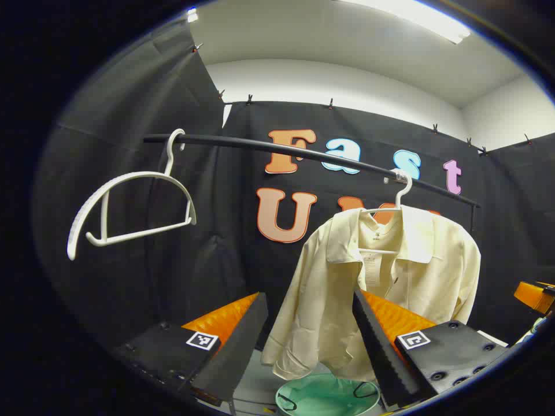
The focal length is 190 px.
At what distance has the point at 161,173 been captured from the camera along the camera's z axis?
0.765ft

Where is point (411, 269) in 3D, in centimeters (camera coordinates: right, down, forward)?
(23.7, 12.9, 25.1)

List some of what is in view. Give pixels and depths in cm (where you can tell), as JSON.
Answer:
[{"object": "black rail", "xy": [310, 155], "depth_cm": 29.1}, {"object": "green hamper", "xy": [325, 398]}, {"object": "white hanger", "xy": [400, 196]}, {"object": "cream shirt", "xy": [385, 283], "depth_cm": 30.2}]

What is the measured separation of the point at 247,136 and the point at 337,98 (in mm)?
718

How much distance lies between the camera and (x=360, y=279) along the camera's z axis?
0.898ft

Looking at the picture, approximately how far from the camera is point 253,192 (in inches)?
39.82

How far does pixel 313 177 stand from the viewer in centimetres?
94.4

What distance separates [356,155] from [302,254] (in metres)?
0.774

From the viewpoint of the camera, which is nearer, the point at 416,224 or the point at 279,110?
the point at 416,224

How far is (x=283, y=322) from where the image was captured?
0.404 m

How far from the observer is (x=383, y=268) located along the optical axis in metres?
0.315

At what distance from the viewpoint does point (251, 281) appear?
1.011 metres

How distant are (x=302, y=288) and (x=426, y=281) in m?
0.270

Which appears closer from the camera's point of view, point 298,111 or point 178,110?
point 178,110

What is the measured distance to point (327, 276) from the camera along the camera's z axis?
0.350 m

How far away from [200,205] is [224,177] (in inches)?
8.99

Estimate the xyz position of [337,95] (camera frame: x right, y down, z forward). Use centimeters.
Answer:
(39.4, -95.0, 106.8)

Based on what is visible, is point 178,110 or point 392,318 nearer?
point 392,318
